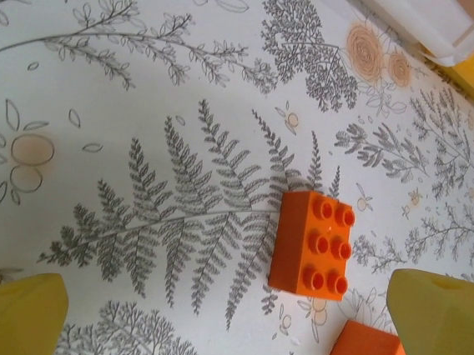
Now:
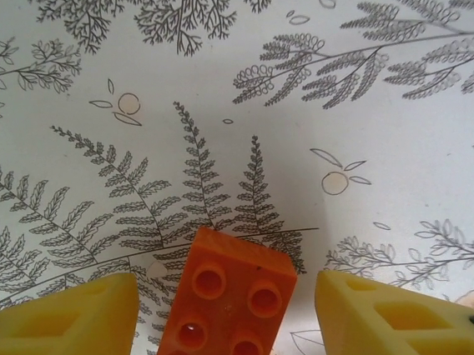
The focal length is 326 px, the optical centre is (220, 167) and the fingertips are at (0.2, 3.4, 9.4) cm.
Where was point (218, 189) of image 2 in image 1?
[320, 187]
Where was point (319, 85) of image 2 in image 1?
[363, 154]
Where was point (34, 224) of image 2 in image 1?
[220, 166]
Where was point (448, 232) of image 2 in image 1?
[392, 245]
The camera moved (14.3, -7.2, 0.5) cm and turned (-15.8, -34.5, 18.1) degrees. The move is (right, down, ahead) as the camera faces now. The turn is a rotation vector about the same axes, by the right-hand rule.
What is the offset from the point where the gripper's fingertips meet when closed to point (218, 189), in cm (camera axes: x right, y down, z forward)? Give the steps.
Match in image 1: (320, 187)
Lens distortion: small
With the camera's turn undone = (320, 187) rotated by (15.8, 34.5, -18.1) degrees = (625, -18)
Parallax in x = 625 - 218 = 407 px
Pixels from centre = 625 - 220 = 405 px
Depth = (focal length * move right - pixels from centre * move ahead) / parallax = (326 * 14.3 - 405 * 0.5) / 407 = (4661.8 - 202.5) / 407 = 4459.3 / 407 = 11.0 cm
Right of the camera = (x - centre x) * depth / focal length = (218 - 220) * 11.0 / 326 = -0.1 cm
Down from the camera = (y - centre y) * depth / focal length = (189 - 167) * 11.0 / 326 = 0.7 cm
From the fingertips = (right, down, depth) - fingertips = (-0.1, 0.7, 11.0) - (0.2, 3.4, 9.4) = (-0.3, -2.7, 1.6) cm
If I closed now, would that point be between the fingertips? no
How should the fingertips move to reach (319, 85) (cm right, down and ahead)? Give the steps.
Match in image 1: (363, 154)
Lens distortion: small
With the camera's turn undone = (363, 154) rotated by (15.8, 34.5, -18.1) degrees = (739, -126)
Parallax in x = 739 - 319 = 420 px
Pixels from centre = 739 - 220 = 519 px
Depth = (focal length * move right - pixels from centre * move ahead) / parallax = (326 * 14.3 - 519 * 0.5) / 420 = (4661.8 - 259.5) / 420 = 4402.3 / 420 = 10.5 cm
Right of the camera = (x - centre x) * depth / focal length = (319 - 220) * 10.5 / 326 = 3.2 cm
Down from the camera = (y - centre y) * depth / focal length = (85 - 167) * 10.5 / 326 = -2.6 cm
From the fingertips = (right, down, depth) - fingertips = (3.2, -2.6, 10.5) - (0.2, 3.4, 9.4) = (3.0, -6.0, 1.1) cm
If I closed now, would that point be between the fingertips? no
